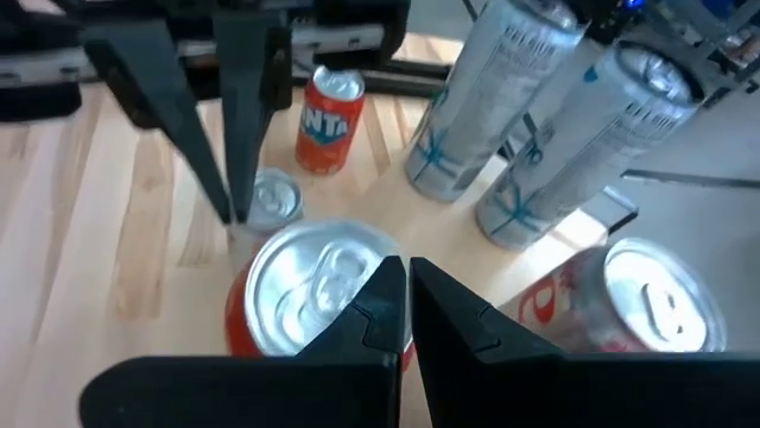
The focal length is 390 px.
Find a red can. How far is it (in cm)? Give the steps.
Pixel: (334, 99)
Edges: (302, 116), (357, 126)
Size in the image = √((357 - 302)² + (126 - 116)²) = 56 px
Physical size ≈ 6.0 cm
Depth = focal length × physical size / size in the image = 390 × 6.0 / 56 = 41.8 cm
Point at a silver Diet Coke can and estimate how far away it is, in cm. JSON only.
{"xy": [621, 302], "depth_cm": 14.8}
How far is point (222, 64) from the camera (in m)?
0.148
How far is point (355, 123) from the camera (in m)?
0.426
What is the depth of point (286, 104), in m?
0.190
